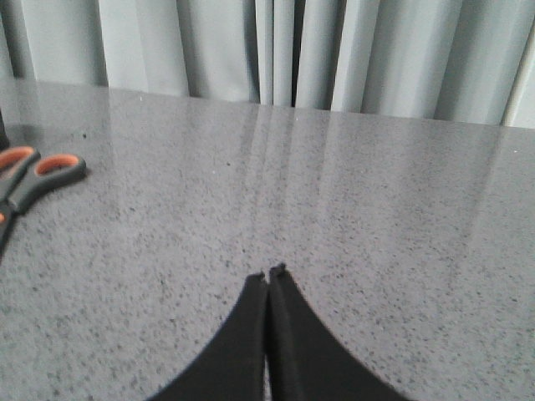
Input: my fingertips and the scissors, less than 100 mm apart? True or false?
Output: false
